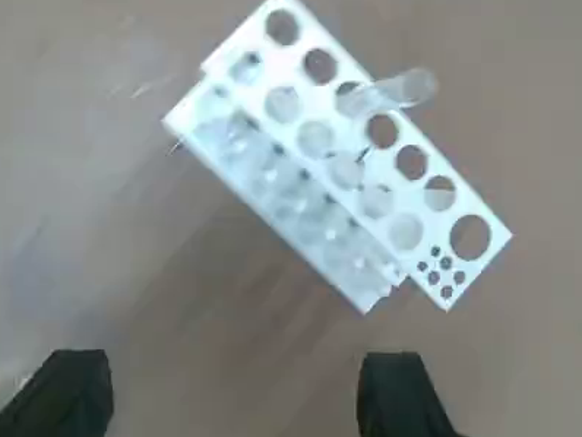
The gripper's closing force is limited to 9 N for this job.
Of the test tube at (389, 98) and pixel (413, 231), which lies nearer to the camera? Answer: The test tube at (389, 98).
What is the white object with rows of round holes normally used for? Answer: Holding tubes upright
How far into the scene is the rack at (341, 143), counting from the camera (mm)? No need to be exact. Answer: About 345 mm.
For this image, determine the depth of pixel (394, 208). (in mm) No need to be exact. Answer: About 358 mm.
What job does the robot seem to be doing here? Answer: Handling a tube at a rack
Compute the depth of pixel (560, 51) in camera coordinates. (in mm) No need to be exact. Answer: About 496 mm.
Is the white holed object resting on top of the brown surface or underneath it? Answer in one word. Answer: On
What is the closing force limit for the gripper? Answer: The closing force is limited to 9 N.
